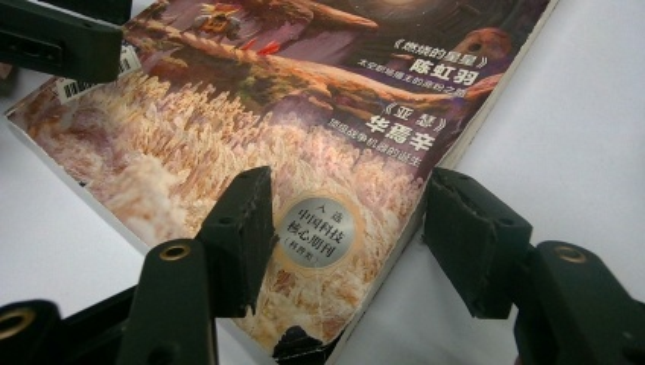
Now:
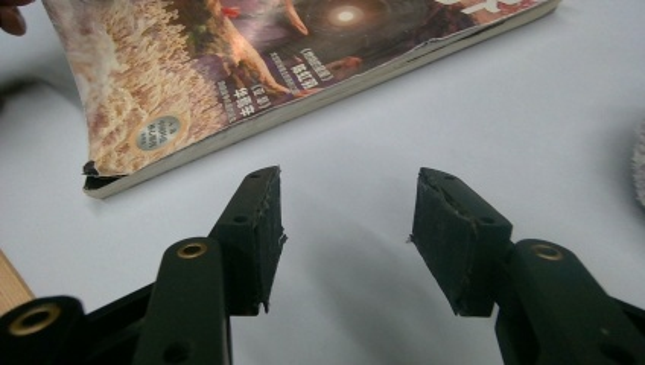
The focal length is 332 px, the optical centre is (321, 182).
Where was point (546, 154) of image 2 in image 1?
[597, 167]
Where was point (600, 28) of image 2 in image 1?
out of view
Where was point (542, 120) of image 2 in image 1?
[590, 124]
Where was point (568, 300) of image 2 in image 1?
on the gripper
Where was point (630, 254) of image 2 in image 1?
out of view
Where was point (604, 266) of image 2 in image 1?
out of view
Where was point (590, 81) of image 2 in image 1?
out of view
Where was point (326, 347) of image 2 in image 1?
out of view
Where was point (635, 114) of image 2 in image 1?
out of view
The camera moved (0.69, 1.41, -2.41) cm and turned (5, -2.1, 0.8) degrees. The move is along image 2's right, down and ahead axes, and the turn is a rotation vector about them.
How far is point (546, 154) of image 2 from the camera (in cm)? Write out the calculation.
In image 1: (597, 167)
Lens distortion: small
Corrected for the turn = (597, 167) rotated by (-5, 2.1, -0.8) degrees = (618, 192)
Disparity in x = 618 − 546 = 72 px
Pixels from centre = 618 − 321 = 297 px
Depth = (focal length × move right − pixels from centre × move ahead) ÷ disparity = (332 × 0.69 − 297 × (-2.41)) ÷ 72 = (229.08 − (-715.77)) ÷ 72 = 944.85 ÷ 72 = 13.1 cm
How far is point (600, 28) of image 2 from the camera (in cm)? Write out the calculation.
In image 1: out of view, so can't triangulate
Depth ≈ 16.8 cm
